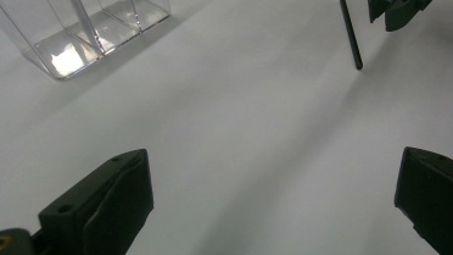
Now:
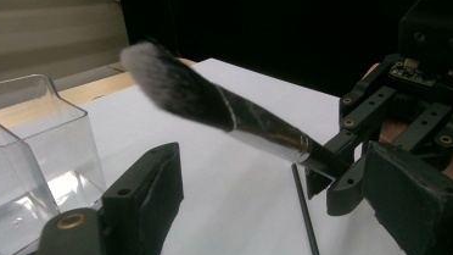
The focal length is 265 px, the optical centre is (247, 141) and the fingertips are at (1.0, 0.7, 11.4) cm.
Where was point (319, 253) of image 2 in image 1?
[362, 63]
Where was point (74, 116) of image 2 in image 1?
out of view
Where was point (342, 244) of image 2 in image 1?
[384, 51]
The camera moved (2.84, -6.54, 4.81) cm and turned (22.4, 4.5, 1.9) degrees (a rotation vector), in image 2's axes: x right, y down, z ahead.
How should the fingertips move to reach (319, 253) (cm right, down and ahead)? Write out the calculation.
In image 1: (362, 63)
Lens distortion: small
With the camera's turn undone = (362, 63) rotated by (-22.4, -4.5, -1.9) degrees = (333, 166)
Disparity in y = 166 - 253 = -87 px
Pixels from centre = 166 - 141 = 25 px
Depth = (focal length * move down - pixels from centre * move ahead) / disparity = (265 * (-6.54) - 25 * 4.81) / (-87) = (-1733.1 - 120.25) / (-87) = -1853.35 / (-87) = 21.3 cm
Right of the camera = (x - centre x) * depth / focal length = (319 - 247) * 21.3 / 265 = 5.8 cm
Down from the camera = (y - centre y) * depth / focal length = (253 - 141) * 21.3 / 265 = 9.0 cm
From the fingertips = (right, down, depth) - fingertips = (5.8, 9.0, 21.3) - (1.0, 0.7, 11.4) = (4.8, 8.3, 9.9) cm
Between the fingers? no
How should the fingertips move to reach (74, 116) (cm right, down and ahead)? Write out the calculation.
In image 1: out of view, so can't triangulate
Depth by eye ~ 20.4 cm
Right of the camera = (x - centre x) * depth / focal length = (74 - 247) * 20.4 / 265 = -13.3 cm
Down from the camera = (y - centre y) * depth / focal length = (116 - 141) * 20.4 / 265 = -1.9 cm
From the fingertips = (right, down, depth) - fingertips = (-13.3, -1.9, 20.4) - (1.0, 0.7, 11.4) = (-14.3, -2.6, 9.0) cm
Between the fingers? no
